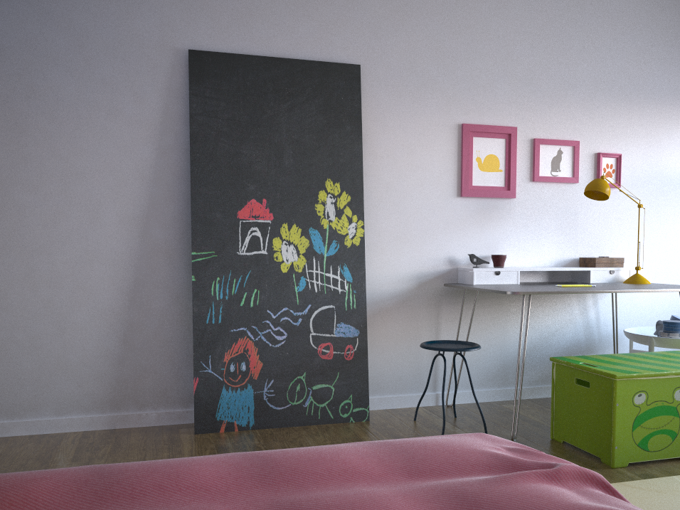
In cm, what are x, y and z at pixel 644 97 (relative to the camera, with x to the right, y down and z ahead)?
(203, -104, 425)

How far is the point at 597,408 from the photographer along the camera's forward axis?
2.83m

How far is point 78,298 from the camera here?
327cm

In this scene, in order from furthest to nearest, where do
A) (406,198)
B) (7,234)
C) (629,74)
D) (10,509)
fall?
(629,74)
(406,198)
(7,234)
(10,509)

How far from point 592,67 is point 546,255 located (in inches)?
49.2

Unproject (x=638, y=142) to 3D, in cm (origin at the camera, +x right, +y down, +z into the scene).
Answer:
(199, -75, 424)

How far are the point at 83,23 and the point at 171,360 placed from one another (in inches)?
70.9

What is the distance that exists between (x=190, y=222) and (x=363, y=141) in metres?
1.10

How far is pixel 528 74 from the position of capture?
3997 millimetres

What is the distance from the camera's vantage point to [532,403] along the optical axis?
12.8 ft

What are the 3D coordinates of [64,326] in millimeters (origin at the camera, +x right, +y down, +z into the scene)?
(-1429, 373, 3250)

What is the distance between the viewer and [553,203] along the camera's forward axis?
406cm

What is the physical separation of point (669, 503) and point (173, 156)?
280 cm

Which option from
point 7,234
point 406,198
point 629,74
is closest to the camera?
point 7,234

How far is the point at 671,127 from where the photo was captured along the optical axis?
14.2 feet

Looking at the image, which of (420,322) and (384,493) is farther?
(420,322)

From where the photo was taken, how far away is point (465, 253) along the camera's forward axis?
153 inches

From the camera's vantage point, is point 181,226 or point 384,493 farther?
point 181,226

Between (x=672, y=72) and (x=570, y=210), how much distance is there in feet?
4.00

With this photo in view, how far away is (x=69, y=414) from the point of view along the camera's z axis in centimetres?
326

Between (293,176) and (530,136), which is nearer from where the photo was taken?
(293,176)

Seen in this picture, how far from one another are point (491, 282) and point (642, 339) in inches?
37.3

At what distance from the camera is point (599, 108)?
415 centimetres
